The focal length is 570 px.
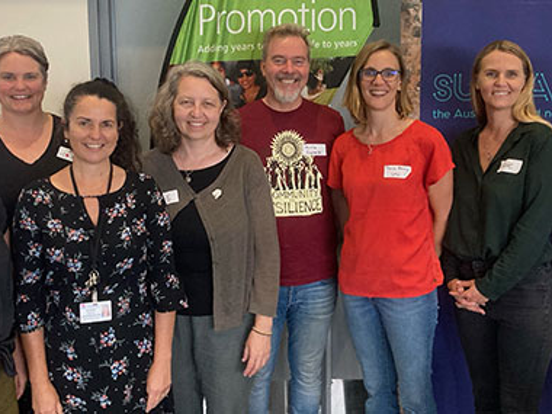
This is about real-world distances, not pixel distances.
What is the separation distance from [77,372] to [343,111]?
5.66 feet

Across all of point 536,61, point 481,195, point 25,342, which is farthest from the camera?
point 536,61

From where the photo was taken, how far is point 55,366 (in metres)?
1.69

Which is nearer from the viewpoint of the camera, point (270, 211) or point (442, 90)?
point (270, 211)

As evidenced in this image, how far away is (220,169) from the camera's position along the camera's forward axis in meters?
1.91

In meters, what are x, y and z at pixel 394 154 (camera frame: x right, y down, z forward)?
(0.44, -0.19, 2.11)

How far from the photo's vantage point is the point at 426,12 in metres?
2.70

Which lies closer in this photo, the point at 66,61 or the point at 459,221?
the point at 459,221

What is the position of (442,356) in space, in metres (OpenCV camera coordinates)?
(0.83, 0.74, 2.84)

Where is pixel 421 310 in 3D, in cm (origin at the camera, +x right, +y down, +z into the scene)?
(55, 39, 214)

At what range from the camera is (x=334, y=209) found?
234 centimetres

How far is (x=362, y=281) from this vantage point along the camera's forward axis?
83.9 inches

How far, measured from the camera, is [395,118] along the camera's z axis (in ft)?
7.16

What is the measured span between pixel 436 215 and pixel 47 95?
1988mm

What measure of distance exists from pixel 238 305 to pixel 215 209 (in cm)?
33

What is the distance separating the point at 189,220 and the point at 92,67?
4.52 feet

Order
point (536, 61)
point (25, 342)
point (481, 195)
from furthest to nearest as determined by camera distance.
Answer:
point (536, 61)
point (481, 195)
point (25, 342)

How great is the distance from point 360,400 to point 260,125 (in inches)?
65.4

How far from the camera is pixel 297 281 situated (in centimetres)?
218

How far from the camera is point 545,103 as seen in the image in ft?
8.90

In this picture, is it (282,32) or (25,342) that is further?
(282,32)

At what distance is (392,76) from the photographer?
2.12 m

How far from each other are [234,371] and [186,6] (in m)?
1.73
